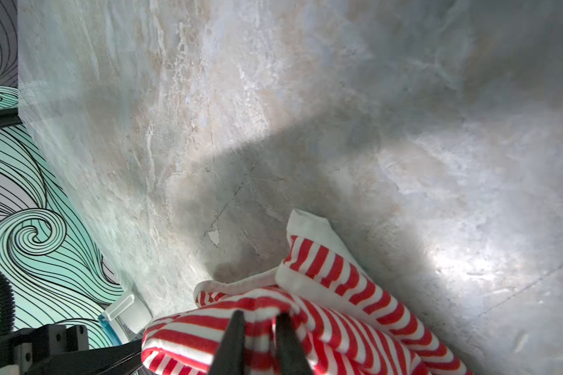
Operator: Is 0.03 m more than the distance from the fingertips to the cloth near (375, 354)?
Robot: no
